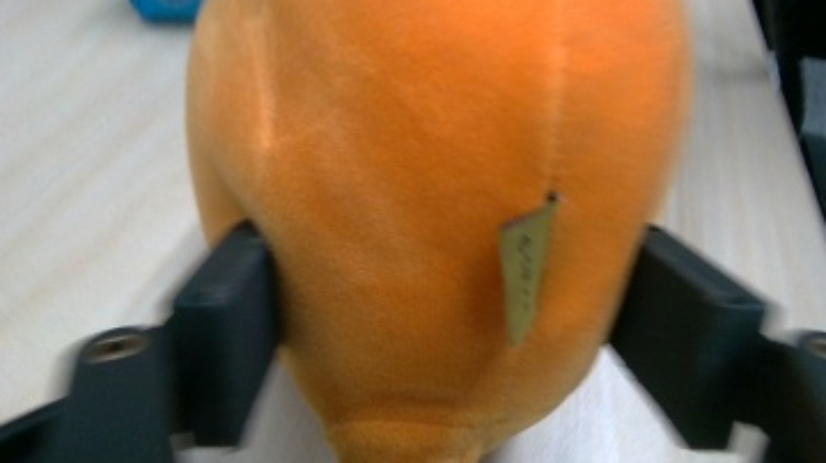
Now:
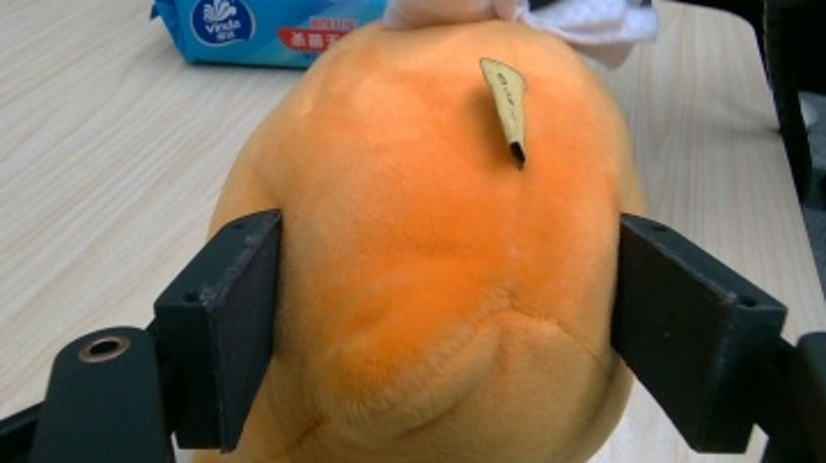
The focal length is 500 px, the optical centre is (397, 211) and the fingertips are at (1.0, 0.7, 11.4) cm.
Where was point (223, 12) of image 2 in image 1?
out of view
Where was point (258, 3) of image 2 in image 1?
out of view
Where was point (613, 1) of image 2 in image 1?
out of view
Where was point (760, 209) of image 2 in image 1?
[756, 155]
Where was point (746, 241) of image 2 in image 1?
[745, 186]
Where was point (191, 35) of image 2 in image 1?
out of view
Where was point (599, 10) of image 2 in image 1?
out of view
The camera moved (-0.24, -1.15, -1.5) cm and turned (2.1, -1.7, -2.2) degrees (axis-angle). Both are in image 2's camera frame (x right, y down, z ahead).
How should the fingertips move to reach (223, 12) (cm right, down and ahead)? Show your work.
Match in image 1: out of view, so can't triangulate
Depth ≈ 26.9 cm
Right of the camera = (x − centre x) × depth / focal length = (223 − 397) × 26.9 / 500 = -9.4 cm
Down from the camera = (y − centre y) × depth / focal length = (12 − 211) × 26.9 / 500 = -10.7 cm
Offset = (right, down, depth) − fingertips = (-9.4, -10.7, 26.9) − (1.0, 0.7, 11.4) = (-10.4, -11.4, 15.5) cm
Between the fingers? no
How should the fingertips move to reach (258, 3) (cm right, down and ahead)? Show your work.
Match in image 1: out of view, so can't triangulate
Depth ≈ 26.5 cm
Right of the camera = (x − centre x) × depth / focal length = (258 − 397) × 26.5 / 500 = -7.4 cm
Down from the camera = (y − centre y) × depth / focal length = (3 − 211) × 26.5 / 500 = -11.0 cm
Offset = (right, down, depth) − fingertips = (-7.4, -11.0, 26.5) − (1.0, 0.7, 11.4) = (-8.4, -11.7, 15.1) cm
Between the fingers? no
